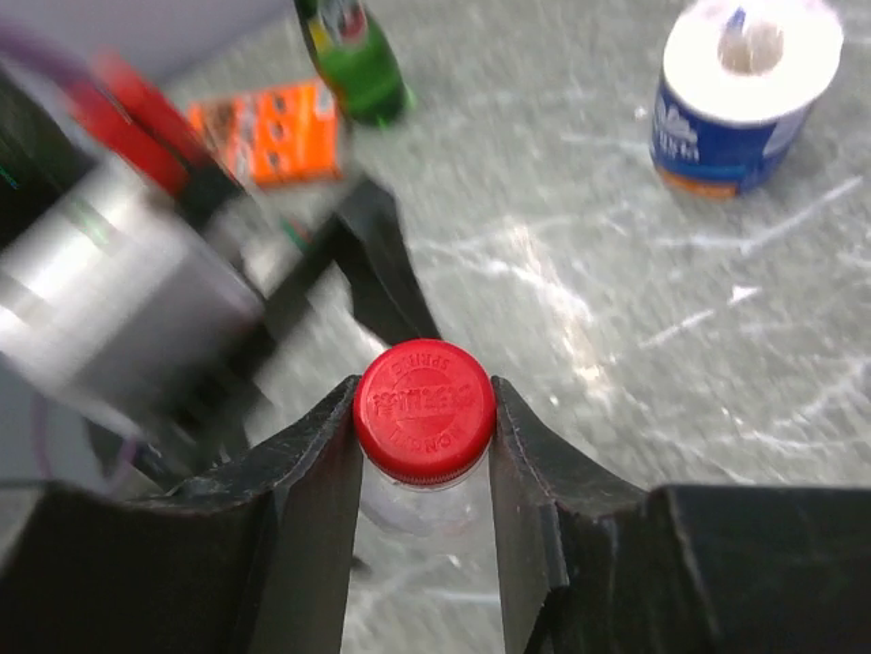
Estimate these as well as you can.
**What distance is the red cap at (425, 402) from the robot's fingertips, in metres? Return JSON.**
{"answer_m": 0.028}

